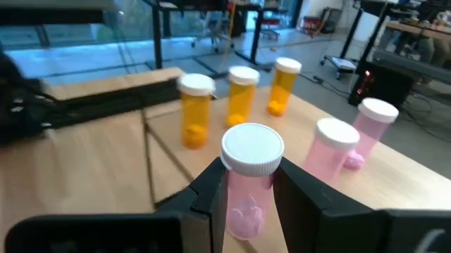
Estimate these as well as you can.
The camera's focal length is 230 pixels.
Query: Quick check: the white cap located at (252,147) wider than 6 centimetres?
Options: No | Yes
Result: No
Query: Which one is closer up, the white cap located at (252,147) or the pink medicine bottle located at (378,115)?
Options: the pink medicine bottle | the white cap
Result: the white cap
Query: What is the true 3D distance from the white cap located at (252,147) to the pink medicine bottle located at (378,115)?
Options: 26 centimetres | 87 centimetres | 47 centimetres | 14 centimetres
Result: 14 centimetres
